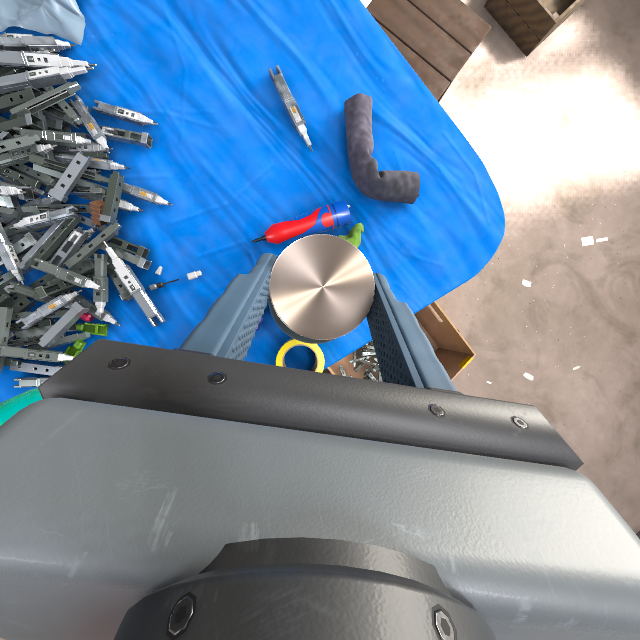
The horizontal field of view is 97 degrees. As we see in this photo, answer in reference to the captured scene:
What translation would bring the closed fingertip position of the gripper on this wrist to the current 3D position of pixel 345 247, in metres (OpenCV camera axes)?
(0.015, -0.016, -0.028)

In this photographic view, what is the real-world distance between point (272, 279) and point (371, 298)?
0.209 feet

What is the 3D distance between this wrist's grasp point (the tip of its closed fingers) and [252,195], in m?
0.340

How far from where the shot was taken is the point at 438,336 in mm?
1173

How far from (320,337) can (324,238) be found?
6.2 centimetres

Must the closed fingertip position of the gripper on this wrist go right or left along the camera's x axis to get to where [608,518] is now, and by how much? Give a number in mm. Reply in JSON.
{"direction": "right", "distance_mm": 57}

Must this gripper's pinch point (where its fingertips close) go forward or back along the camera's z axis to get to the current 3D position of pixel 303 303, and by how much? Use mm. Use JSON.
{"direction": "back", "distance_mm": 30}

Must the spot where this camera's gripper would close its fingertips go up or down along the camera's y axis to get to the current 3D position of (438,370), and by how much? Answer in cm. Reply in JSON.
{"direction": "down", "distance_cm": 5.0}

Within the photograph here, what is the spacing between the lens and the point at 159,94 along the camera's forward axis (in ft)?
1.509

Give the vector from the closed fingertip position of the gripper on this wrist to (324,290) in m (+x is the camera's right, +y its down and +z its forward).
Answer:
(0.002, 0.012, -0.029)

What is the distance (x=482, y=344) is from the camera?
1.280 meters

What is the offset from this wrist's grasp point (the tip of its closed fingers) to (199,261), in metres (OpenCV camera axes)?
(-0.200, -0.067, 0.259)

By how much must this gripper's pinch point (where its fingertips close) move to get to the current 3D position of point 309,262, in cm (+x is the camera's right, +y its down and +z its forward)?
(-0.8, -0.6, -3.0)

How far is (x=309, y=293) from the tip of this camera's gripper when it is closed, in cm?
3.3

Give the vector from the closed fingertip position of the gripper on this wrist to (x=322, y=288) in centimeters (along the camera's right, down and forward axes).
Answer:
(0.0, 1.0, -2.9)

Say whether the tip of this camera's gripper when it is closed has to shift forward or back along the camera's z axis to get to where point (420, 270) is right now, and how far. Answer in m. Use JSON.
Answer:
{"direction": "forward", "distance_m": 0.288}

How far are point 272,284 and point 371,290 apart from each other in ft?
0.206

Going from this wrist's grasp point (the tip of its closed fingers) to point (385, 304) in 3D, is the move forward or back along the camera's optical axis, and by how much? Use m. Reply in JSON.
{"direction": "back", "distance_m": 0.048}

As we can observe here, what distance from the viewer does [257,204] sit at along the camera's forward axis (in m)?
0.472

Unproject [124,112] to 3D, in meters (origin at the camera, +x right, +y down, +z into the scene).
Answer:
(-0.309, -0.328, 0.445)
